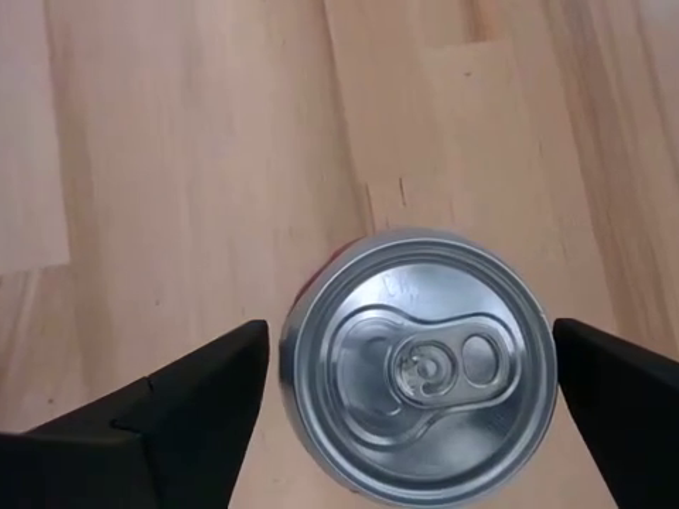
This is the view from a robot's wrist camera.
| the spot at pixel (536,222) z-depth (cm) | 21.9 |
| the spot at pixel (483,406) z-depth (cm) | 9.3 |
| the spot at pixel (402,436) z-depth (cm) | 9.2 |
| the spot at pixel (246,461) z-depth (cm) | 20.7 |
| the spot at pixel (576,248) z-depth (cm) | 21.6 |
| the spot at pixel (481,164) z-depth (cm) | 22.3 |
